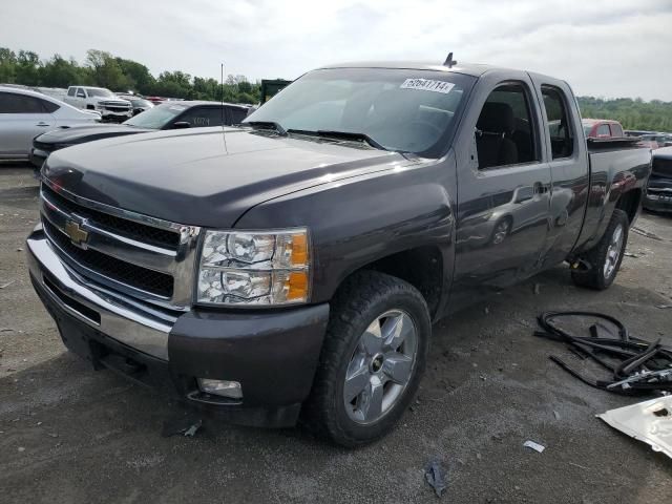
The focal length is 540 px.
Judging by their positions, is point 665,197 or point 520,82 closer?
point 520,82

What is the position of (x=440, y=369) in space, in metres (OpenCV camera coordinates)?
(0.69, 0.77, 3.55)

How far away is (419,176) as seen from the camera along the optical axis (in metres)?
2.65

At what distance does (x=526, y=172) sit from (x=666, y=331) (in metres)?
2.24

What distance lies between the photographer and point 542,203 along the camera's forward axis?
3594 mm

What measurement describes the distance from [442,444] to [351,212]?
4.36 feet

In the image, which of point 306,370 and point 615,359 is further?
point 615,359

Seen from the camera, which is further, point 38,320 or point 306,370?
point 38,320

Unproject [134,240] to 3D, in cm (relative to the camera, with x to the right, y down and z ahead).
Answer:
(-82, -4, 219)

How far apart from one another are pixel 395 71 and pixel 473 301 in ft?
5.20

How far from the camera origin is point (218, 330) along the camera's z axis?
1999 millimetres

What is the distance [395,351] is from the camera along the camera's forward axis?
2.69 meters

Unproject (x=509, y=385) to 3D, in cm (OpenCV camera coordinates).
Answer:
(111, 85, 342)

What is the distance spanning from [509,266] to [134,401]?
7.89 ft

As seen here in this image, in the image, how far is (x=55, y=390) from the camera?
2.94 metres

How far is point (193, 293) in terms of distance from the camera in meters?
2.06

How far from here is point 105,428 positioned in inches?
104

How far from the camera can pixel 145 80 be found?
75875mm

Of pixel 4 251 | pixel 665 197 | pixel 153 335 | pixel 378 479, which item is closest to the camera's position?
pixel 153 335

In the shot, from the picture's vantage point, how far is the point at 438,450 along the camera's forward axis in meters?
2.69

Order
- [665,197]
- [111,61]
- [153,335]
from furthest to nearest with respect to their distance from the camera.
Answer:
[111,61] > [665,197] > [153,335]

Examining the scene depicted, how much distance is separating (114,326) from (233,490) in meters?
0.86

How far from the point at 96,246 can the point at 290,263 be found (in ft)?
3.04
